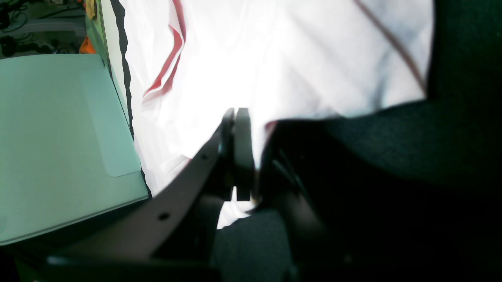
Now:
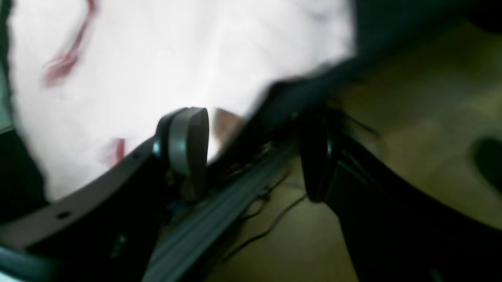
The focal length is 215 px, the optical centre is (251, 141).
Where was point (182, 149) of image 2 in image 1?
moved
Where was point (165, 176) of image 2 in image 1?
on the gripper
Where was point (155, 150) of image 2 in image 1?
on the gripper
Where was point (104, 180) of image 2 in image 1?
on the gripper
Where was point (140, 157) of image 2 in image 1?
on the gripper
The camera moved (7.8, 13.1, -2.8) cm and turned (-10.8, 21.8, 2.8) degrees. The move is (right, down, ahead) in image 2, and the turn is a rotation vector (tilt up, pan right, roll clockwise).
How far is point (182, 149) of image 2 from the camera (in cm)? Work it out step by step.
Same point in image 1: it moved, so can't triangulate
Depth ~ 7.8 cm
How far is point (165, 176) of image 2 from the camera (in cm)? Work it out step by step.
Same point in image 1: it moves with the camera, so can't triangulate
Depth ~ 8.1 cm
